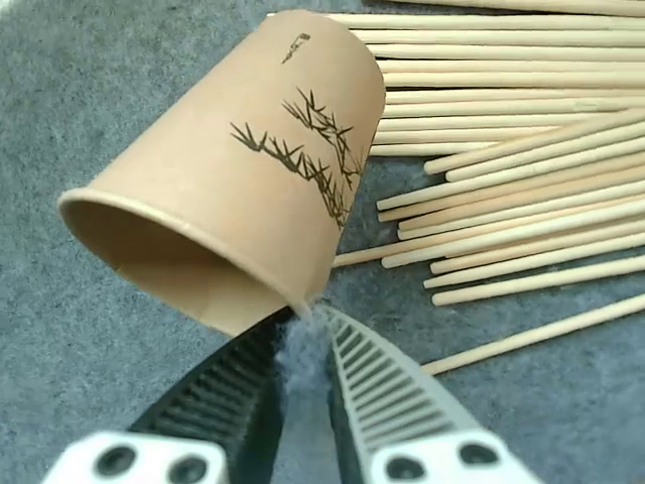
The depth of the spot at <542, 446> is 213 millimeters.
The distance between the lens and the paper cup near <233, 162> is 106 millimeters.
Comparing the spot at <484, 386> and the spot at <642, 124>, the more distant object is the spot at <484, 386>.
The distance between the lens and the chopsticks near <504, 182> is 191 millimeters.
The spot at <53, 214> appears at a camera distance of 270 millimeters.
